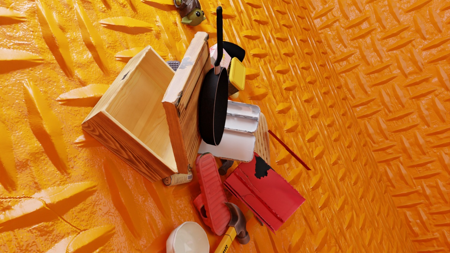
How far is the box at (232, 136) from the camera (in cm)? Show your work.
Edges: (233, 101), (223, 159)
Real span ≈ 17.7 cm
Apparent span = √((233 − 223)² + (159 − 101)²) = 59 px
Focal length ≈ 320 px
Depth = focal length × real span / apparent span = 320 × 17.7 / 59 = 96.0 cm
